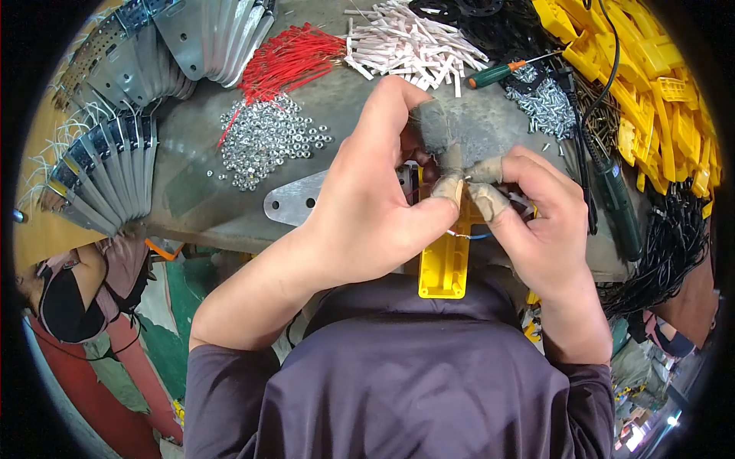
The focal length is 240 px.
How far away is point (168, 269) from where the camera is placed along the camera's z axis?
3.587ft

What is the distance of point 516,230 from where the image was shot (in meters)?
0.126

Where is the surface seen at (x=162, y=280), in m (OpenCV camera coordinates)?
(-1.415, 0.278, 1.097)

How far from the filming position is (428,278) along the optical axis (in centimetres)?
22.0

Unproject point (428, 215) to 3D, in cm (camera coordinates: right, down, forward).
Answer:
(3.0, -1.2, 12.1)

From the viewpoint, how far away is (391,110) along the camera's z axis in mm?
94

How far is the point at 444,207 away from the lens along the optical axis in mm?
121

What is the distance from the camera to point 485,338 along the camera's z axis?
6.90 inches

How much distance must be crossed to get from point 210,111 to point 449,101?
0.264 metres

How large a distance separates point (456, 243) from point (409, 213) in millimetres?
107

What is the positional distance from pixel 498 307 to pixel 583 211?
0.204 meters

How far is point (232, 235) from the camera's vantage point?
223 millimetres

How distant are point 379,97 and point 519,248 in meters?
0.119

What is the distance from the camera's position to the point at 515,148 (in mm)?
124

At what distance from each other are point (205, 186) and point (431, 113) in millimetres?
241

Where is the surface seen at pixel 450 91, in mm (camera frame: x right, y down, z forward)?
(78, -147, 192)

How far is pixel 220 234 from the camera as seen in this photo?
22.3 cm
